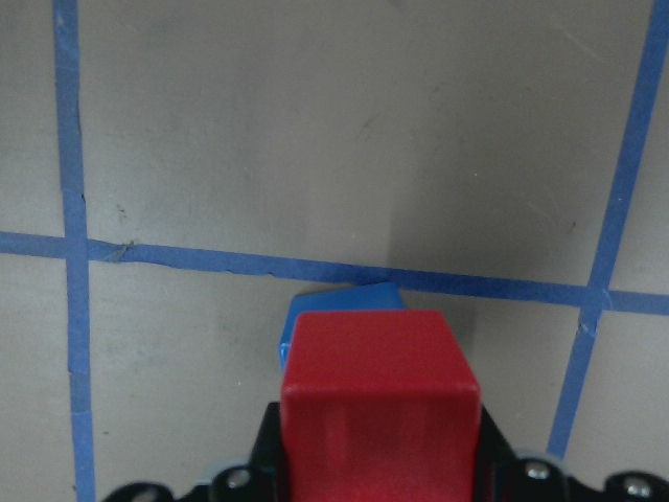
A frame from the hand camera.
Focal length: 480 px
Does the gap between the lens and the surface at (x=63, y=143) exceed 38 centimeters? Reply YES or NO.
NO
How far off is the surface at (x=492, y=413) from whoever took this picture (cm)?
24.0
Please report the distance between the lens and the surface at (x=293, y=346). I need it in cm.
13.9
Say which is nearer to the lens: the surface at (x=430, y=418) or the surface at (x=451, y=295).
surface at (x=430, y=418)
